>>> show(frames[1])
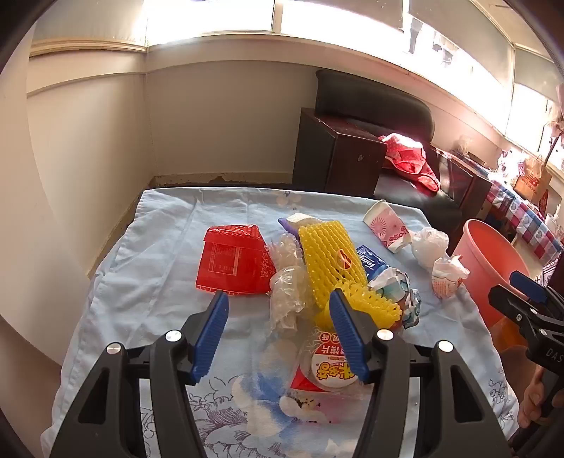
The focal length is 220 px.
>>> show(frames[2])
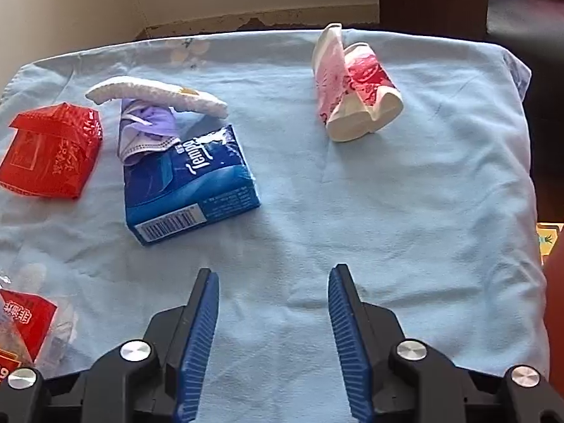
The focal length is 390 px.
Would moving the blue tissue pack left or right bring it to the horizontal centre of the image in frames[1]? Left
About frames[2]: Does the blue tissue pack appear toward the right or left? Left
